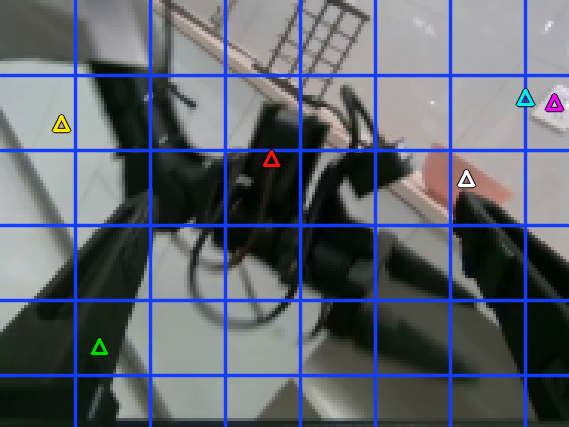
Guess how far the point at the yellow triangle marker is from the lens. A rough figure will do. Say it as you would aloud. one hundred twenty-five centimetres
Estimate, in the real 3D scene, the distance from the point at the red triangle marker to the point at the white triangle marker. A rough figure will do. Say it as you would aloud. forty centimetres
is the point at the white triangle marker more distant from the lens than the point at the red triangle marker yep
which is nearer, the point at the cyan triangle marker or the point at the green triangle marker the point at the green triangle marker
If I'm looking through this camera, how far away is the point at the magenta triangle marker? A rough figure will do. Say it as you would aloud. ninety-seven centimetres
